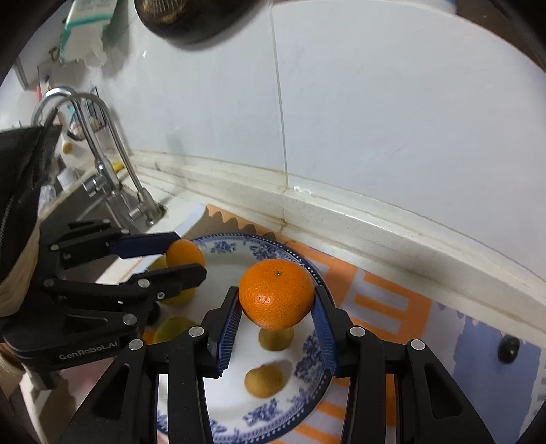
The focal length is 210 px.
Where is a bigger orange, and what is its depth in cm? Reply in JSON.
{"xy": [275, 289], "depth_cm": 10.1}
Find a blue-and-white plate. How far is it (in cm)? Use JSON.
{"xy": [235, 252], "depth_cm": 22.1}
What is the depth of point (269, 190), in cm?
24.0
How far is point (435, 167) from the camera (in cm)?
12.6
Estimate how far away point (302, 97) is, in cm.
15.4
